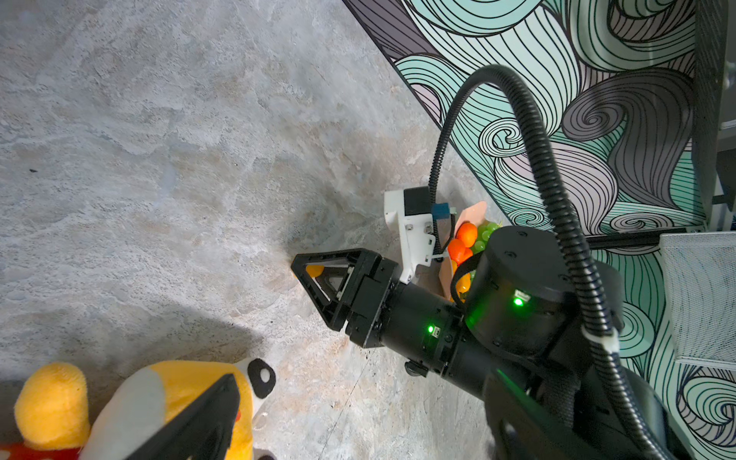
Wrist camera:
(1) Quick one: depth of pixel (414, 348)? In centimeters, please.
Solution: roughly 20.1 centimetres
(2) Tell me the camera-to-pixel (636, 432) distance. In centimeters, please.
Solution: roughly 12.8 centimetres
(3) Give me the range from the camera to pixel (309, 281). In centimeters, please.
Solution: roughly 23.9 centimetres
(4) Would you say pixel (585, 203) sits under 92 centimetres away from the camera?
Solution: yes
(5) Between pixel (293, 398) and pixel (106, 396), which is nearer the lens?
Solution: pixel (106, 396)
